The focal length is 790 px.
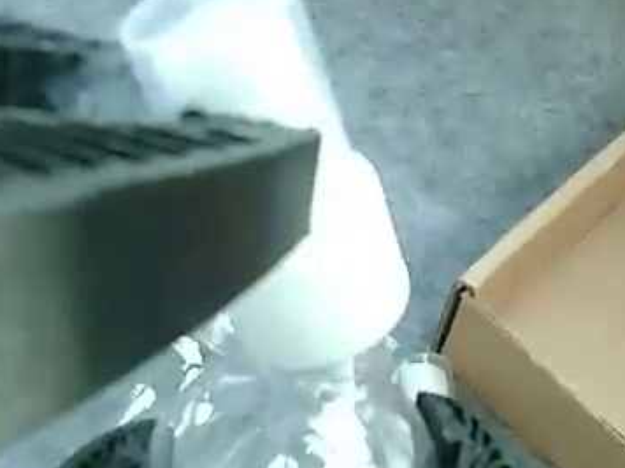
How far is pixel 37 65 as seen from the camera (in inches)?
3.12

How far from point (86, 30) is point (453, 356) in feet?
0.662

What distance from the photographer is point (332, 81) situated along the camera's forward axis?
31.5 cm

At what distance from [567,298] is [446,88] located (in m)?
0.103

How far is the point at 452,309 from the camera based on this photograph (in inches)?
8.68

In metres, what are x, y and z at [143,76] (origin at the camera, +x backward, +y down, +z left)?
(-0.086, -0.017, 0.018)

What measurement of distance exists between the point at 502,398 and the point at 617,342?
2.05 inches

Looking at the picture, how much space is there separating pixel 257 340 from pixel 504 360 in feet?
0.394

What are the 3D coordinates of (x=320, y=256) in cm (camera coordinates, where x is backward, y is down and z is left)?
(-10.5, 0.3, -0.1)

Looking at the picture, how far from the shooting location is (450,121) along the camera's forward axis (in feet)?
1.004

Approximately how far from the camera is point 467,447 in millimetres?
109

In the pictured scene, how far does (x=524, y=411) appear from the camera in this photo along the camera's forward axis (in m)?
0.217

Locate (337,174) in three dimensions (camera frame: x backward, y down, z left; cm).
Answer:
(-10.3, -0.8, -0.3)

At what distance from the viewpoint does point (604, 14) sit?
13.72 inches

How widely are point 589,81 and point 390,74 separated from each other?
8.0cm

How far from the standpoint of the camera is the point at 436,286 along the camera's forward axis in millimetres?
260

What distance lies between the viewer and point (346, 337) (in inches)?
4.26

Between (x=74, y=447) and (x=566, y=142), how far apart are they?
205 millimetres
